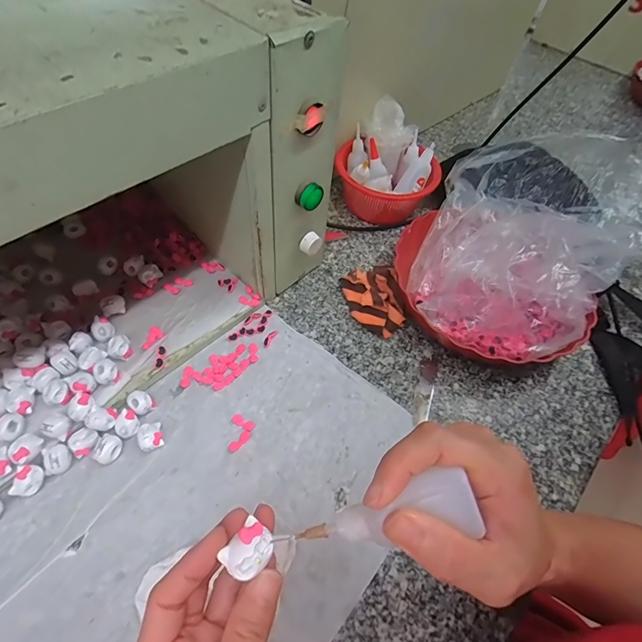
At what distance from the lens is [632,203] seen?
1.737 feet

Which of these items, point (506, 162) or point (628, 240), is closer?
point (628, 240)

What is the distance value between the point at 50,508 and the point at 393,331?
39.0cm

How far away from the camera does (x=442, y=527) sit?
0.557 ft

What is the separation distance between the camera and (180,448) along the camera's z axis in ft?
1.264

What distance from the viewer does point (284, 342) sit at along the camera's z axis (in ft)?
1.542

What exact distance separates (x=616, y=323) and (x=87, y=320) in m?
0.664

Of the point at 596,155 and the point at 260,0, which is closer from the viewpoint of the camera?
the point at 260,0

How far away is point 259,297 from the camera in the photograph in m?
0.482

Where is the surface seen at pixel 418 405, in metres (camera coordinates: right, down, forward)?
(0.108, 0.093, 0.439)

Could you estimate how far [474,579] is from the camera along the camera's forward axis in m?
0.164

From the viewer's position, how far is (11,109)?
196mm

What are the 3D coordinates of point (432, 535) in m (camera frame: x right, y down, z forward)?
(0.047, 0.091, 0.167)

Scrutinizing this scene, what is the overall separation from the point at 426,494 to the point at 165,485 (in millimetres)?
278

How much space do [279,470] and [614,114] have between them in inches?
41.23

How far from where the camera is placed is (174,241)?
0.507 meters

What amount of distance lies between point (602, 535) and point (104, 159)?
411mm

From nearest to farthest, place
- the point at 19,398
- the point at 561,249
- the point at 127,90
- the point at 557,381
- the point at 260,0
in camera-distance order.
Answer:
the point at 127,90 < the point at 260,0 < the point at 19,398 < the point at 561,249 < the point at 557,381

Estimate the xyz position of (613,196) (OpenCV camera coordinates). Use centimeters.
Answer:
(39.4, -16.8, 53.5)

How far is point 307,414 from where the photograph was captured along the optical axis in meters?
0.420

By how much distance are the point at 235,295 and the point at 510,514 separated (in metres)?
0.373

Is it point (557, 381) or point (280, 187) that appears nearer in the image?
point (280, 187)

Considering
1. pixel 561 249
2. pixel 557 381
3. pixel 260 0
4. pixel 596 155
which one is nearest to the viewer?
pixel 260 0
